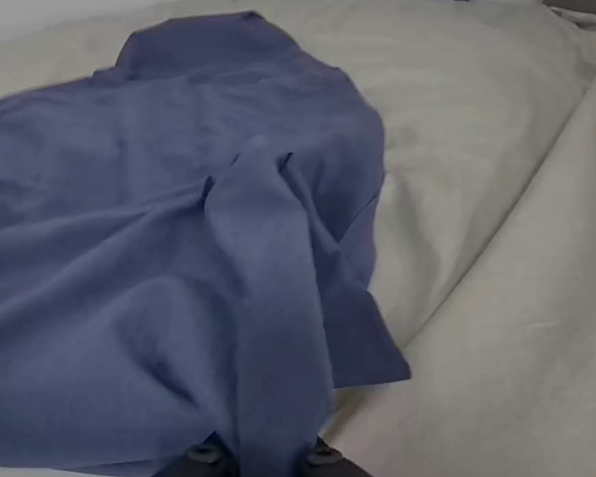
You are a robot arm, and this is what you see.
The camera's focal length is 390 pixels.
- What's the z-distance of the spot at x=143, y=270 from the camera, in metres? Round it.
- 0.15 metres
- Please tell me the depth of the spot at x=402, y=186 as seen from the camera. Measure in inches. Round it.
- 8 inches
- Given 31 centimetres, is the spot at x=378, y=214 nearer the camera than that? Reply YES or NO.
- YES
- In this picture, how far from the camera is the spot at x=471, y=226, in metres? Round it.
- 0.18 metres
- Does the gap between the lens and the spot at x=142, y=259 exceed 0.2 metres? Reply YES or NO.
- NO
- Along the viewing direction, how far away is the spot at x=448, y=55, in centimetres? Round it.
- 35 centimetres
